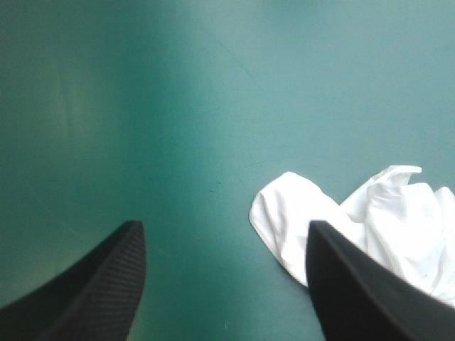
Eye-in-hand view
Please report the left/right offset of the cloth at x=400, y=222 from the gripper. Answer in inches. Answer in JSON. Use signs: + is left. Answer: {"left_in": -7.3}
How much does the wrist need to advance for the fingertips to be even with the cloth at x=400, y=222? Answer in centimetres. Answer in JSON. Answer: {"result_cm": 22.0}
